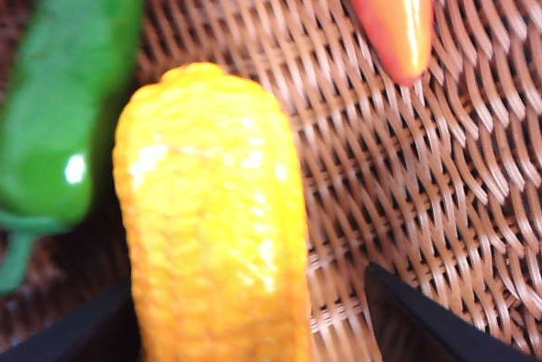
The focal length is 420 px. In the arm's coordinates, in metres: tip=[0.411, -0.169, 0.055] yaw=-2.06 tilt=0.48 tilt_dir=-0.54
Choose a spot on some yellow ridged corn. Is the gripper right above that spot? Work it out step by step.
Yellow ridged corn: at (212, 249)
Spot straight below the gripper: (263, 276)
Offset right in the image ≈ -0.012 m
Offset up in the image ≈ 0.010 m
Image right, in the arm's axes = (cos(yaw), sin(yaw)) = (cos(-2.06), sin(-2.06)) = (-0.470, -0.883)
Image up, in the arm's axes = (-sin(yaw), cos(yaw)) = (0.883, -0.470)
Move = offset right × image right + offset up × image up = -0.012 × (-0.470, -0.883) + 0.010 × (0.883, -0.470) = (0.014, 0.006) m
New position = tip + move = (0.411, -0.169) + (0.014, 0.006) = (0.425, -0.163) m
Length of the move = √(0.014² + 0.006²) = 0.015 m
Lined up (within 0.02 m)? 0.015 < 0.02, so yes
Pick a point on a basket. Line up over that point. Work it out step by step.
Basket: at (400, 158)
Spot straight below the gripper: (263, 276)
Offset right in the image ≈ 0.049 m
Offset up in the image ≈ 0.037 m
Image right, in the arm's axes = (cos(yaw), sin(yaw)) = (cos(-2.06), sin(-2.06)) = (-0.470, -0.883)
Image up, in the arm's axes = (-sin(yaw), cos(yaw)) = (0.883, -0.470)
Move = offset right × image right + offset up × image up = 0.049 × (-0.470, -0.883) + 0.037 × (0.883, -0.470) = (0.010, -0.061) m
New position = tip + move = (0.411, -0.169) + (0.010, -0.061) = (0.421, -0.230) m
Length of the move = √(0.010² + (-0.061)²) = 0.062 m
Lined up before moving (within 0.02 m)? 0.062 ≥ 0.02, so no
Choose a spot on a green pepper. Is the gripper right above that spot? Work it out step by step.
Green pepper: at (61, 111)
Spot straight below the gripper: (263, 276)
Offset right in the image ≈ -0.052 m
Offset up in the image ≈ 0.045 m
Image right, in the arm's axes = (cos(yaw), sin(yaw)) = (cos(-2.06), sin(-2.06)) = (-0.470, -0.883)
Image up, in the arm's axes = (-sin(yaw), cos(yaw)) = (0.883, -0.470)
Move = offset right × image right + offset up × image up = -0.052 × (-0.470, -0.883) + 0.045 × (0.883, -0.470) = (0.064, 0.025) m
New position = tip + move = (0.411, -0.169) + (0.064, 0.025) = (0.475, -0.144) m
Length of the move = √(0.064² + 0.025²) = 0.069 m
Lined up (within 0.02 m)? 0.069 ≥ 0.02, so no
